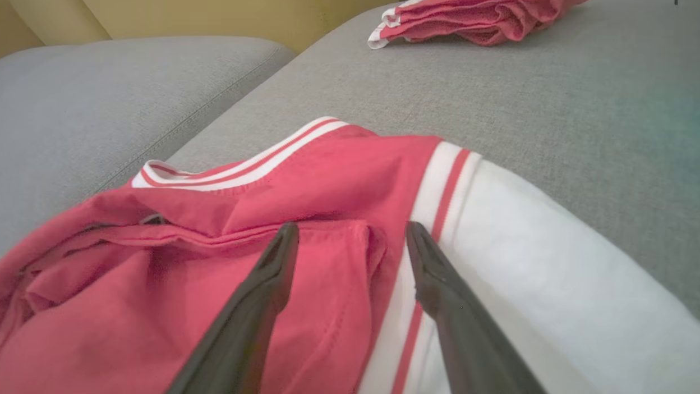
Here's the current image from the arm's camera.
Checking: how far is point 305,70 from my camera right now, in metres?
approx. 0.294m
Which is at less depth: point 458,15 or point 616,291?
point 616,291
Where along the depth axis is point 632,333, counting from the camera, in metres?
approx. 0.076m
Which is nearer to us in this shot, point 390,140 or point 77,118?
point 390,140
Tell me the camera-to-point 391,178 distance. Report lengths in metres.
approx. 0.109m
